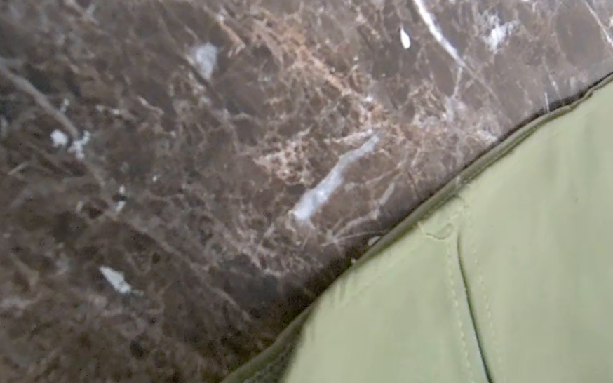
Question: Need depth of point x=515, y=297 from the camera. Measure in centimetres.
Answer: 20.0

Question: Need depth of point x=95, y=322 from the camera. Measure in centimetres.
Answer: 8.7

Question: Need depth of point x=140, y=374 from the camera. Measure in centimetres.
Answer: 9.3

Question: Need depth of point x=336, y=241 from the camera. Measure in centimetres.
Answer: 13.7

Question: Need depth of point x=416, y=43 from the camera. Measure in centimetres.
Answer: 17.0

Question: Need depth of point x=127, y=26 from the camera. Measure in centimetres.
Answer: 9.3

